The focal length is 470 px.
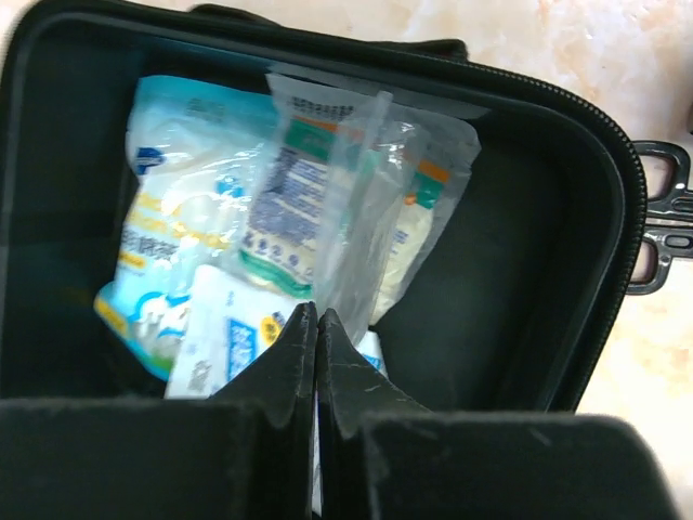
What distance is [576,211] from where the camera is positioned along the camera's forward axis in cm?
19.2

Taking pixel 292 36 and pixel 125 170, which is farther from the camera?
pixel 125 170

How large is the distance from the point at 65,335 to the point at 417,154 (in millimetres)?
225

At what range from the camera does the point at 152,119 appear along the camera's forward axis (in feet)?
0.79

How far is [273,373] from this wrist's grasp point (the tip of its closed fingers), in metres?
0.06

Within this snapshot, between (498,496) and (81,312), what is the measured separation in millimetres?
296

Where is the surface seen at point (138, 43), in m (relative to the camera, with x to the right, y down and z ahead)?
(-0.095, -0.098, 0.206)

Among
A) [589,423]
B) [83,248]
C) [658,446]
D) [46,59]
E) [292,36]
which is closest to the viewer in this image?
[589,423]

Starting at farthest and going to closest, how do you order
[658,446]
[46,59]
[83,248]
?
[83,248], [658,446], [46,59]

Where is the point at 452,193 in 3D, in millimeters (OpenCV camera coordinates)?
(48, -31, 219)

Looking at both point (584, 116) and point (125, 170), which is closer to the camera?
point (584, 116)

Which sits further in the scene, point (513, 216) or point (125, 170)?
point (125, 170)

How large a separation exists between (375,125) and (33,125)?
0.499 ft

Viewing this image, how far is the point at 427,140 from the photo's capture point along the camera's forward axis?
0.21 meters

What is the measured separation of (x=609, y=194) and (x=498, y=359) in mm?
111

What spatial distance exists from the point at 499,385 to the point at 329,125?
0.14 metres

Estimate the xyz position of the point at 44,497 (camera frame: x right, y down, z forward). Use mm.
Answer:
(-19, 15, 28)

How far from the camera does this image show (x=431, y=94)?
150 millimetres

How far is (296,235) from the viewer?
228mm

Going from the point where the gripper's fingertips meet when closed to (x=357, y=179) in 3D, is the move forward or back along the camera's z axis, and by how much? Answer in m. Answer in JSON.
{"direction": "forward", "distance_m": 0.051}

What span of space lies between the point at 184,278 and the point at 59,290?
0.07 m

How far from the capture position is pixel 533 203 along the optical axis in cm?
21.4

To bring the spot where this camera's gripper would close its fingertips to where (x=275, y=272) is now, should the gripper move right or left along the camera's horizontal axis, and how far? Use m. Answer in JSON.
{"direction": "left", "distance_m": 0.025}

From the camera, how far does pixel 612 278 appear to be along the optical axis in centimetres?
13.8

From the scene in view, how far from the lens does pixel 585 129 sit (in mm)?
133

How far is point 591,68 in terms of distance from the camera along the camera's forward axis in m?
0.20

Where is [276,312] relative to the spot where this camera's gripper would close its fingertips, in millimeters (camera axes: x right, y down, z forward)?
(-25, 7, 83)
